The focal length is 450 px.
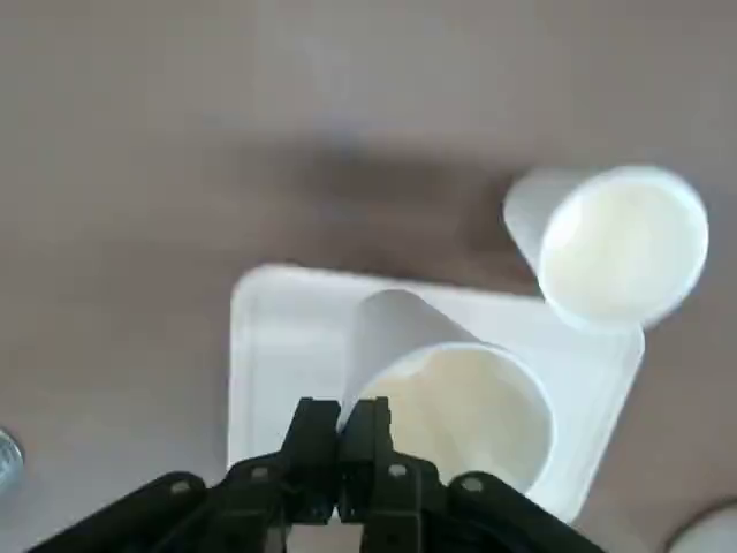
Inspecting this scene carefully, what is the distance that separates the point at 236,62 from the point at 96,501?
15.19 inches

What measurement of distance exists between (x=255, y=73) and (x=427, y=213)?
140 mm

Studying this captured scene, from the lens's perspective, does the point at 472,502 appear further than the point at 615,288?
No

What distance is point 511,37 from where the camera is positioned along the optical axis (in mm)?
265

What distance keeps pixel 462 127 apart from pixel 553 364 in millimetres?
190

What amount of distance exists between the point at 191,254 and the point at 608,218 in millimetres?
275

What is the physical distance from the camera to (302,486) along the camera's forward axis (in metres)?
0.106

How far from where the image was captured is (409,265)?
0.315 meters

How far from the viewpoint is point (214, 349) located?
0.339 m

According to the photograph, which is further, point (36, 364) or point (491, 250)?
point (36, 364)

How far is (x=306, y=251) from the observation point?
311mm

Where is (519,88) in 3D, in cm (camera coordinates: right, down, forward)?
(9.2, -12.0, 27.5)

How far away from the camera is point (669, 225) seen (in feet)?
0.711

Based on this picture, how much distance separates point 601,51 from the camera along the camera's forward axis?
0.268 m

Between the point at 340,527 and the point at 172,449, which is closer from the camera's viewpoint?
the point at 172,449

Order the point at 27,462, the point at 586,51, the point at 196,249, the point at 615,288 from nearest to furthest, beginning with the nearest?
the point at 615,288
the point at 586,51
the point at 196,249
the point at 27,462

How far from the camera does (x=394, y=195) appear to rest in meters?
0.298

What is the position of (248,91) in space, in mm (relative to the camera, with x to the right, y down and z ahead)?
(-77, -118, 276)

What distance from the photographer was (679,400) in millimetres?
356

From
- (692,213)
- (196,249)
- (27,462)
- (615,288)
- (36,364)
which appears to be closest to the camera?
(692,213)

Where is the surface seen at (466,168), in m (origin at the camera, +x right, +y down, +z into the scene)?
(0.062, -0.074, 0.292)

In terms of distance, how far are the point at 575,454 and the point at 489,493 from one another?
0.328 metres
